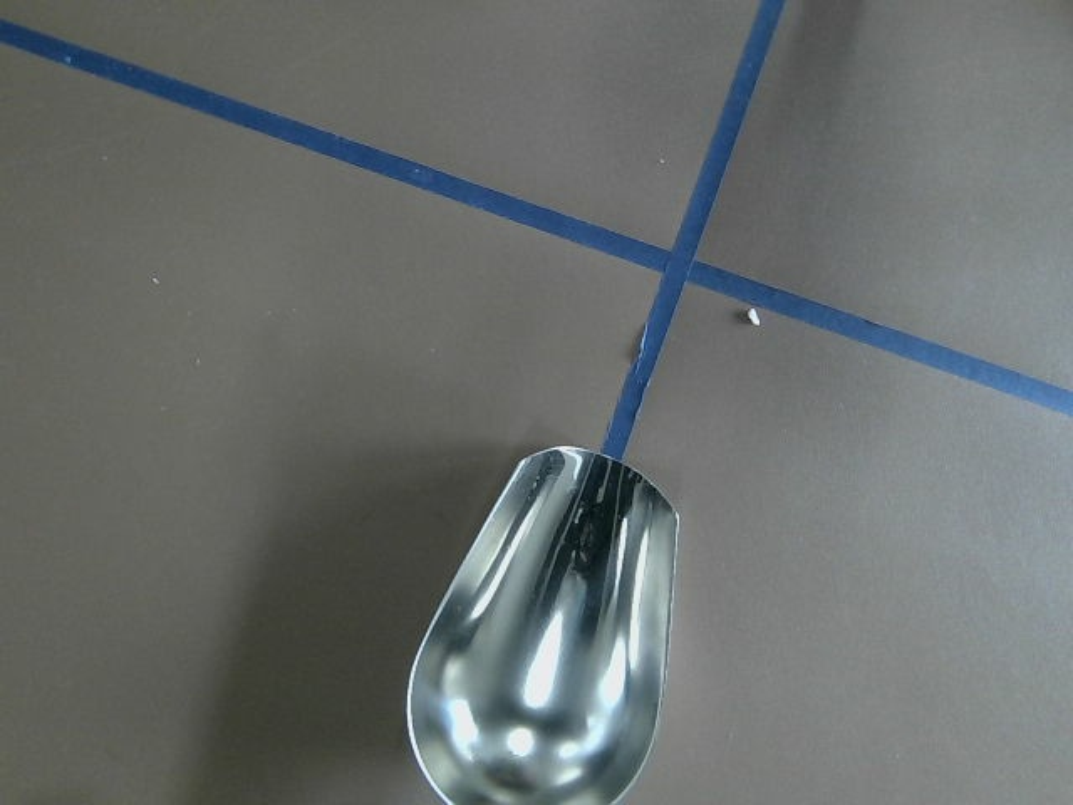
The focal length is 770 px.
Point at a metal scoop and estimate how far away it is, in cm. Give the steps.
Pixel: (533, 695)
Opposite edges: (435, 618), (667, 641)
Span in pixels = sqrt((667 - 435)^2 + (641 - 618)^2) = 233 px
True span ≈ 9.6 cm
Depth = focal length * true span / span in pixels = 770 * 9.6 / 233 = 31.7 cm
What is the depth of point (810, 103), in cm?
34.5
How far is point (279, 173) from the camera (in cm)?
34.5
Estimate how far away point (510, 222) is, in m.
0.344
